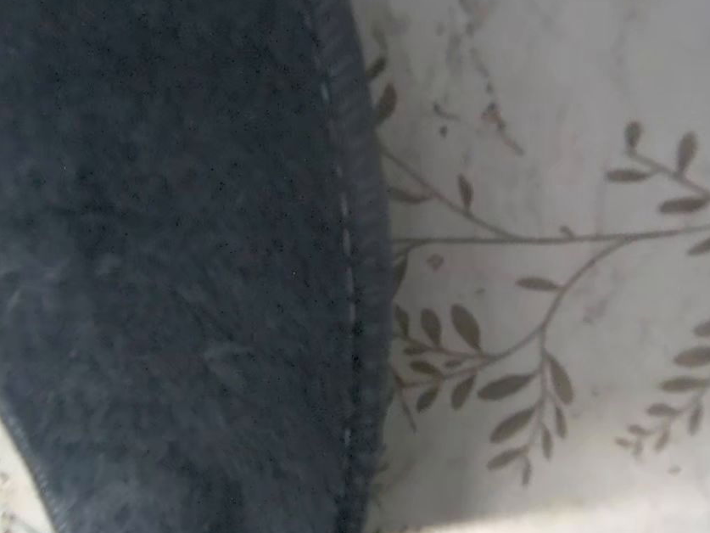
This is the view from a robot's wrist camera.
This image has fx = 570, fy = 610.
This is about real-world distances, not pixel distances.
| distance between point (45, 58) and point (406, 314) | 6.7 centimeters |
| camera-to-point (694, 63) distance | 7.8 centimeters |
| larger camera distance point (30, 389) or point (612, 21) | Point (30, 389) |
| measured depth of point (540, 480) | 9.5 centimeters |
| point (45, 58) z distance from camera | 8.8 centimeters |
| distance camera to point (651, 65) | 7.9 centimeters |
